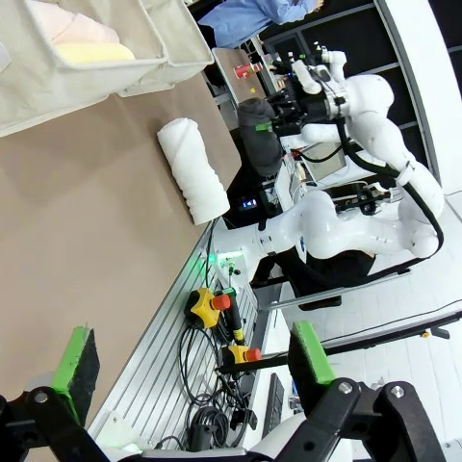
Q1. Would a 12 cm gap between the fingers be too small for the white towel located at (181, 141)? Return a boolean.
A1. False

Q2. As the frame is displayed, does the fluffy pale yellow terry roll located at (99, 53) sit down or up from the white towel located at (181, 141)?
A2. Up.

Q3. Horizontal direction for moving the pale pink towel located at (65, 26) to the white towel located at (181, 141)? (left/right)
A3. Right.

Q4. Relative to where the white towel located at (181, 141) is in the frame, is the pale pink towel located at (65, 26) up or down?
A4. Up.

